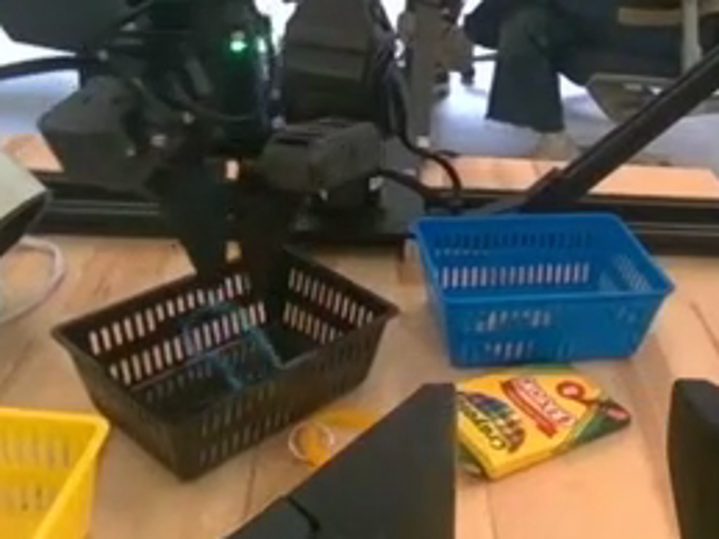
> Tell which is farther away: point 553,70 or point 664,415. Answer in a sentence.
Point 553,70 is farther.
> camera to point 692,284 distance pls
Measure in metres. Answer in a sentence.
That's 0.663 m.
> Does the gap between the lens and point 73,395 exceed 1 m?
No.
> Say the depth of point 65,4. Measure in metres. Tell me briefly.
Approximately 0.368 m.
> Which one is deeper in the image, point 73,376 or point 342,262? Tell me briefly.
point 342,262
